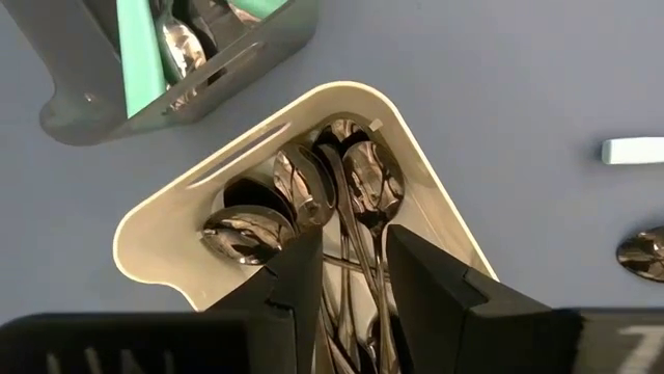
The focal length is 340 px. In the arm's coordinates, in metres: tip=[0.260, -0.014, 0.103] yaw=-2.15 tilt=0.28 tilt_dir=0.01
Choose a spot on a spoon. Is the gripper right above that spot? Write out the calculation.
Spoon: at (375, 176)
Where the gripper would land: (373, 203)
Gap right in the picture ~ 0.001 m
Gap up in the picture ~ 0.015 m
Picture right, in the arm's axes = (cos(yaw), sin(yaw)) = (cos(-2.15), sin(-2.15)) = (-0.547, -0.837)
Picture up, in the arm's axes = (-sin(yaw), cos(yaw)) = (0.837, -0.547)
Move = gap right * picture right + gap up * picture up = 0.001 * (-0.547, -0.837) + 0.015 * (0.837, -0.547) = (0.012, -0.009) m
New position = tip + move = (0.260, -0.014) + (0.012, -0.009) = (0.272, -0.023) m
Length of the move = sqrt(0.012**2 + (-0.009)**2) = 0.015 m
Lined up (within 0.02 m)? 0.015 < 0.02, so yes
